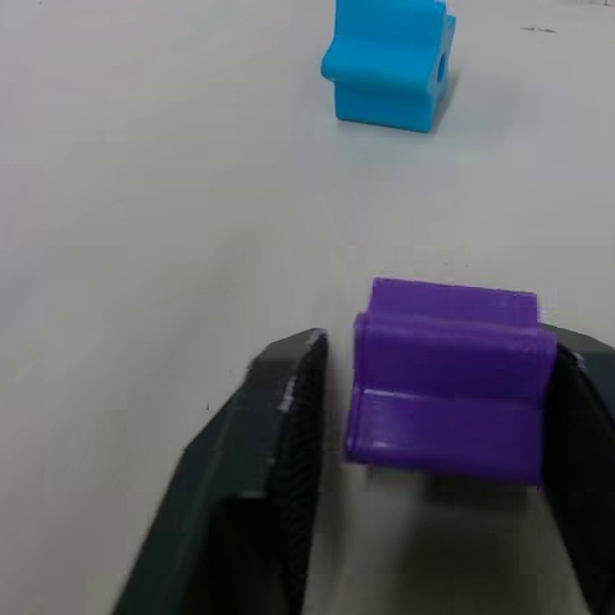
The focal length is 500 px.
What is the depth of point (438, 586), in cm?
7.6
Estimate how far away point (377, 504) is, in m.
0.08
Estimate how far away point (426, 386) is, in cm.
8.3
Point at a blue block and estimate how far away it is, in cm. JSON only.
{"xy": [386, 58], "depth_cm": 13.2}
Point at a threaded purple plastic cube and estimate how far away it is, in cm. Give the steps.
Location: (454, 359)
Edges: (355, 367), (543, 390)
Apparent size = √((543 - 355)² + (390 - 367)²) = 189 px
True size ≈ 3.1 cm
Distance from the camera = focal length × true size / apparent size = 500 × 3.1 / 189 = 8.2 cm
